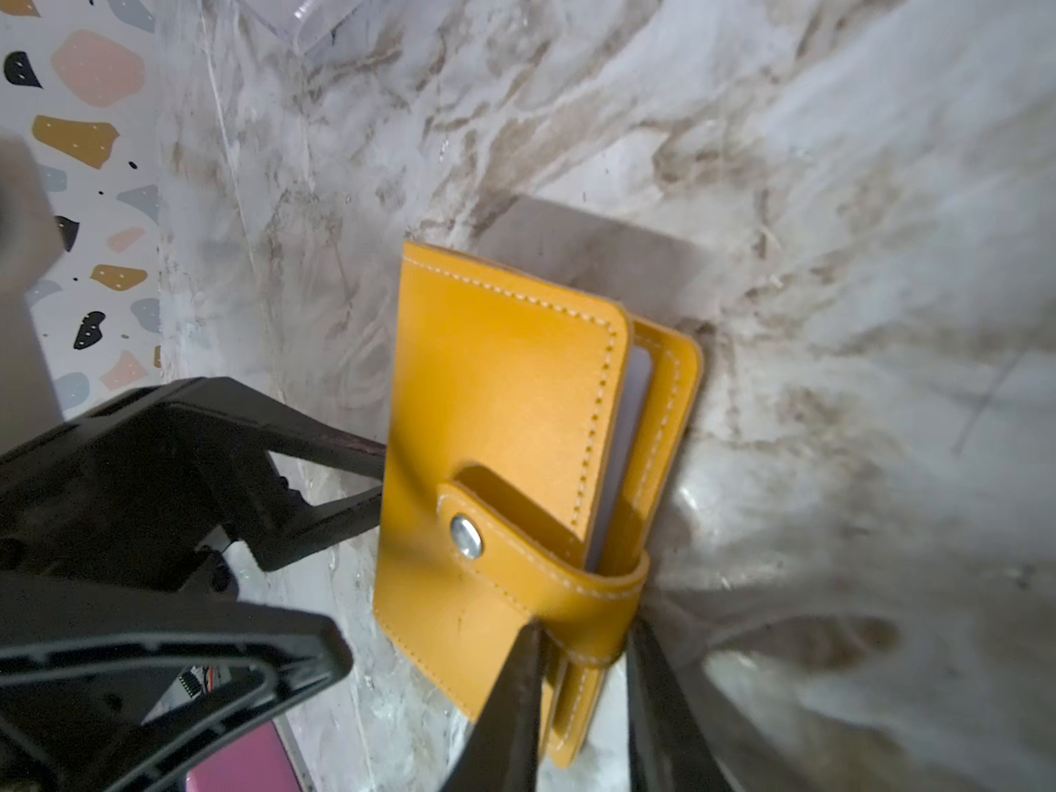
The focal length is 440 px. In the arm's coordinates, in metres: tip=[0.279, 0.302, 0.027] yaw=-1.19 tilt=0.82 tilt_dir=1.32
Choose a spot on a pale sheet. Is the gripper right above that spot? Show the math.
Pale sheet: at (636, 398)
Spot straight below the gripper: (580, 645)
Gap right in the image ≈ 0.016 m
Gap up in the image ≈ 0.048 m
Image right, in the arm's axes = (cos(yaw), sin(yaw)) = (cos(-1.19), sin(-1.19)) = (0.372, -0.928)
Image up, in the arm's axes = (-sin(yaw), cos(yaw)) = (0.928, 0.372)
Move = gap right × image right + gap up × image up = 0.016 × (0.372, -0.928) + 0.048 × (0.928, 0.372) = (0.050, 0.003) m
Target = tip + move = (0.279, 0.302) + (0.050, 0.003) = (0.329, 0.305) m
Length of the move = √(0.050² + 0.003²) = 0.050 m
Lined up (within 0.02 m)? 0.050 ≥ 0.02, so no
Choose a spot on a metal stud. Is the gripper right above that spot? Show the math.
Metal stud: at (466, 536)
Spot straight below the gripper: (580, 645)
Gap right in the image ≈ -0.018 m
Gap up in the image ≈ 0.021 m
Image right, in the arm's axes = (cos(yaw), sin(yaw)) = (cos(-1.19), sin(-1.19)) = (0.372, -0.928)
Image up, in the arm's axes = (-sin(yaw), cos(yaw)) = (0.928, 0.372)
Move = gap right × image right + gap up × image up = -0.018 × (0.372, -0.928) + 0.021 × (0.928, 0.372) = (0.013, 0.025) m
Target = tip + move = (0.279, 0.302) + (0.013, 0.025) = (0.292, 0.327) m
Length of the move = √(0.013² + 0.025²) = 0.028 m
Lined up (within 0.02 m)? 0.028 ≥ 0.02, so no
